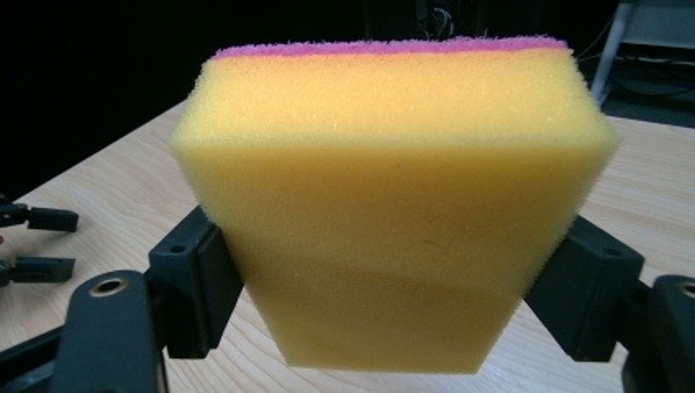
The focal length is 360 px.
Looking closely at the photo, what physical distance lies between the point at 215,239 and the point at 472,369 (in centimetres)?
9.1

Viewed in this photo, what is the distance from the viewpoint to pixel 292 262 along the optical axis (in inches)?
2.70

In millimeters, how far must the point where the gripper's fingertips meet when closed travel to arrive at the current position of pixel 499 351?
161

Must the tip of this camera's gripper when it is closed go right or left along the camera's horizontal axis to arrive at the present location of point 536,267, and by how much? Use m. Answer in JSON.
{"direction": "right", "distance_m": 0.026}

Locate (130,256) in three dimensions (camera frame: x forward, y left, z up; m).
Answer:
(0.339, 0.207, -0.058)

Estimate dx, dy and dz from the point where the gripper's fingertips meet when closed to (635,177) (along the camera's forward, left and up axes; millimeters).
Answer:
(184, -233, 22)

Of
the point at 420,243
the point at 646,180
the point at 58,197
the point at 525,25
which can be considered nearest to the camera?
the point at 420,243

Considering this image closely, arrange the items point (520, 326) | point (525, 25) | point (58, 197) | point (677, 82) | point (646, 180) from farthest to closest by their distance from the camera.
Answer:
point (677, 82), point (525, 25), point (58, 197), point (646, 180), point (520, 326)

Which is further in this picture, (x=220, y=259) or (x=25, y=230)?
(x=25, y=230)

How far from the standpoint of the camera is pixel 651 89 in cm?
139.2

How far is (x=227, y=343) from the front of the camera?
0.835ft

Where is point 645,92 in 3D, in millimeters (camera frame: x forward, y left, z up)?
(1385, -1168, 407)

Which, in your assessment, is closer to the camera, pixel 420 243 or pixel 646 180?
pixel 420 243

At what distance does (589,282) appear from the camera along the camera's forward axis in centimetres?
6.4

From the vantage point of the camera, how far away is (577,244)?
66mm

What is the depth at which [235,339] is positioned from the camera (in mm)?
255

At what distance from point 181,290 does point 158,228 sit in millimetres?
337

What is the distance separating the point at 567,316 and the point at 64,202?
0.53 metres

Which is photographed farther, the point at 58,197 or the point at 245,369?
the point at 58,197

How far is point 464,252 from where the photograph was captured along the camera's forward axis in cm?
6.1

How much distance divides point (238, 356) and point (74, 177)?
0.38 metres

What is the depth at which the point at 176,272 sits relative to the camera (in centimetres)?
6.2

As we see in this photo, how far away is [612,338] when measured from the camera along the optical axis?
67mm

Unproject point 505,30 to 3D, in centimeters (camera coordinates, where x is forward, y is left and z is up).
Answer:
(137.6, -61.7, 64.6)

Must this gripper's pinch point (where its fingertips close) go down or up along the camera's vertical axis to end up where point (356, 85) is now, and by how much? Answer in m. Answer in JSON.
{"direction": "up", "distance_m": 0.023}

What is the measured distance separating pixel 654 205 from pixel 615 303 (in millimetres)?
282

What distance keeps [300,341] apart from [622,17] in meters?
1.50
